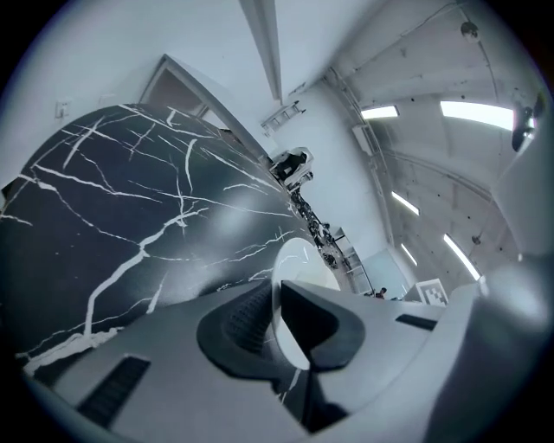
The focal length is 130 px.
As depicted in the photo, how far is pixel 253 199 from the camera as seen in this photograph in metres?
0.335

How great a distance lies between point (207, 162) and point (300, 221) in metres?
0.439

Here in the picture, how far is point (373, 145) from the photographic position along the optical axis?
292.6 cm

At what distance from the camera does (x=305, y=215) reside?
343.9 cm

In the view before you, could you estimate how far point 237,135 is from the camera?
0.603 metres

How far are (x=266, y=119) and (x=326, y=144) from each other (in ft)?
6.281

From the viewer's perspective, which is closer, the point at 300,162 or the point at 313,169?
the point at 300,162

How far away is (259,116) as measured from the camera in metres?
2.715

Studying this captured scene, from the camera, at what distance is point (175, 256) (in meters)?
0.122

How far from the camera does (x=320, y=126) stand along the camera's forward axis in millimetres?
3219

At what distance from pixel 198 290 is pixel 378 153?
4.719 metres

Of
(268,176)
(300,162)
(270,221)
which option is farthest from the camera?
(300,162)

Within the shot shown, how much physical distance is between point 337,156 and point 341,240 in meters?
3.180

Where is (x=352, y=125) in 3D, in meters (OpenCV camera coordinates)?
(2.277, -2.825, 3.064)

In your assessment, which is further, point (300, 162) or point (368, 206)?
point (368, 206)

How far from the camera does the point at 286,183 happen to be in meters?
2.506

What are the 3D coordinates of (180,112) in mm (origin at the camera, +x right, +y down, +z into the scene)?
(-259, -290, 247)

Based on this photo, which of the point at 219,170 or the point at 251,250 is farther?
the point at 219,170

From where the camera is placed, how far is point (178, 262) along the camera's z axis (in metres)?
0.122

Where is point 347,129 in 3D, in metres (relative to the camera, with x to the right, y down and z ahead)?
(2.120, -2.693, 3.154)

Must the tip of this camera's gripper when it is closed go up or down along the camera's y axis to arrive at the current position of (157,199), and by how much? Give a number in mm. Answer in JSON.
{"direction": "up", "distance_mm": 79}

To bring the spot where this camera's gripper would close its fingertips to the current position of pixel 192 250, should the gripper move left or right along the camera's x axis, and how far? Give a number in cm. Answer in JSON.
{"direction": "left", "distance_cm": 11.0}

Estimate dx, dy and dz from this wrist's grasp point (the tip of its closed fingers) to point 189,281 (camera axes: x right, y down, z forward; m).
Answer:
(-0.103, 0.015, 0.011)

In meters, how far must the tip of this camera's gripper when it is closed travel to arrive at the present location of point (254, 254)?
0.129

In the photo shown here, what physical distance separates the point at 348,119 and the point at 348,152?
1.000m

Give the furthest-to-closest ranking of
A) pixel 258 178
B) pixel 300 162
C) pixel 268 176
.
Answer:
pixel 300 162, pixel 268 176, pixel 258 178

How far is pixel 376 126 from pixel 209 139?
4330mm
